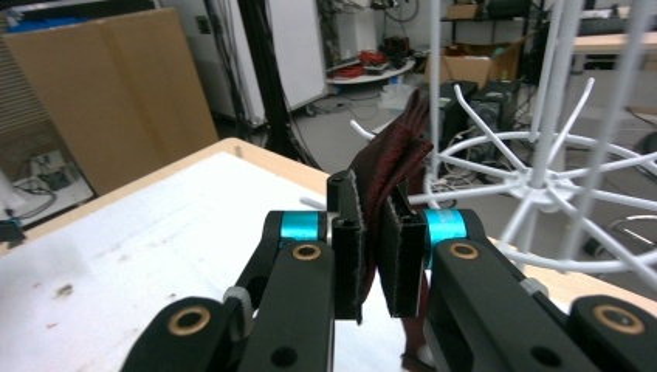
How far is the spot at (637, 95) from where the picture was taken?
Answer: Approximately 1.37 m.
camera to the spot at (89, 285) distance pls
Answer: Approximately 0.43 m.
What is the depth value of the dark red cloth? Not visible? Then just say "NOT_FOUND".
Answer: Approximately 0.10 m.
